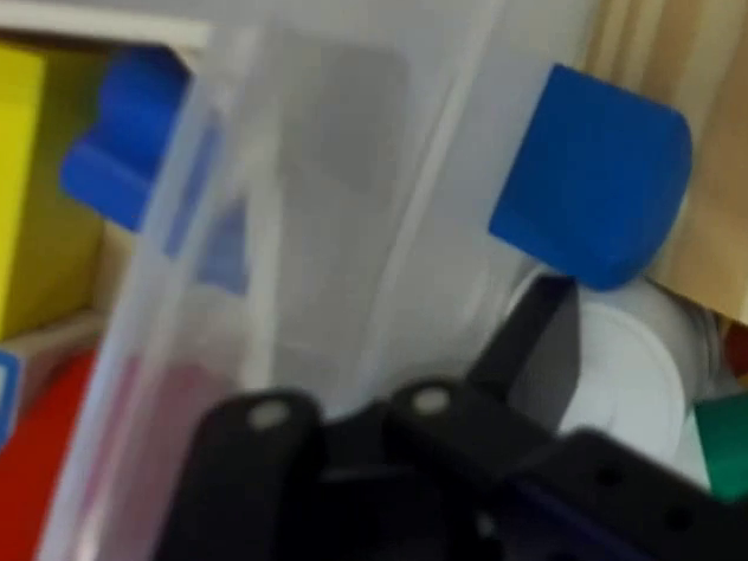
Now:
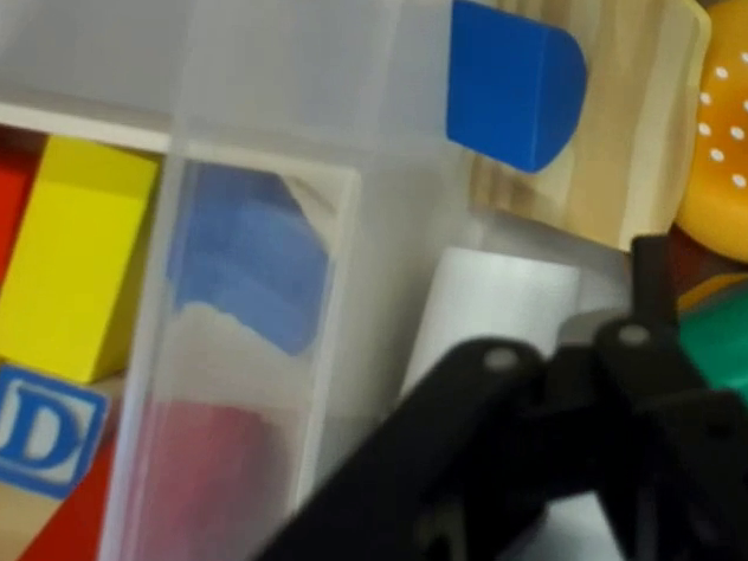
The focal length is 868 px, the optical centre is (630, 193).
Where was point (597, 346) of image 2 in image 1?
on the gripper
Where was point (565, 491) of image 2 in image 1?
on the gripper
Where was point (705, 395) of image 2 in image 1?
on the gripper
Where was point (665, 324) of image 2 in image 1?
on the gripper
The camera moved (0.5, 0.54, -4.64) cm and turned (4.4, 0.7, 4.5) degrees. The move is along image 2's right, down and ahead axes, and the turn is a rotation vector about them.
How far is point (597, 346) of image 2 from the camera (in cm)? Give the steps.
Same point in image 1: it moves with the camera, so can't triangulate
Depth ≈ 12.3 cm
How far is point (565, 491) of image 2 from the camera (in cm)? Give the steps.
Same point in image 1: it moves with the camera, so can't triangulate
Depth ≈ 12.0 cm
